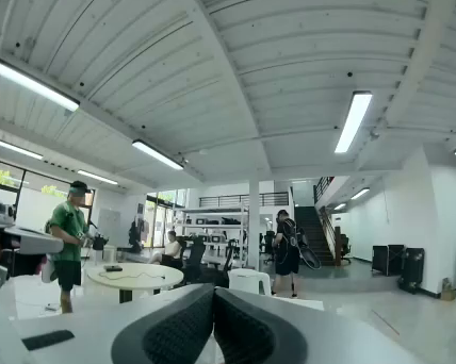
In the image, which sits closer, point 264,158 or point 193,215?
point 264,158

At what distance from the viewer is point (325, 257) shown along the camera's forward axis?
13.633ft

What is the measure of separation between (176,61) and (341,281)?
183.08 inches

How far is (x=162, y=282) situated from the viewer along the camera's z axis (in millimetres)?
1113

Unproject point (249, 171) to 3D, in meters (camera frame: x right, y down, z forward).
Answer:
(0.536, -0.254, 3.966)

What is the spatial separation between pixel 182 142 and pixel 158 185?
96.19 inches

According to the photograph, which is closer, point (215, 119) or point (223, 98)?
point (223, 98)

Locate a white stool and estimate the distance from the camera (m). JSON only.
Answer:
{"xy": [249, 283], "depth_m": 0.606}

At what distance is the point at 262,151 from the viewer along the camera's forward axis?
9.132ft

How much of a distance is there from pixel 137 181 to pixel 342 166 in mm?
5270

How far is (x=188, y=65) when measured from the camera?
1513mm

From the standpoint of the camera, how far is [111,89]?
165.5cm

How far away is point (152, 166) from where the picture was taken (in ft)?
12.561

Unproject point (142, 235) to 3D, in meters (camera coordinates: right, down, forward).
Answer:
(-2.908, 1.763, 4.777)

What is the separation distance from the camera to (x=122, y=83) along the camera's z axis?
1.609 meters

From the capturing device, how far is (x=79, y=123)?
210.8cm

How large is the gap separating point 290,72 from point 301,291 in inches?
143.86

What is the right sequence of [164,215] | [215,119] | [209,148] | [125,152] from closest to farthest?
[215,119]
[209,148]
[125,152]
[164,215]
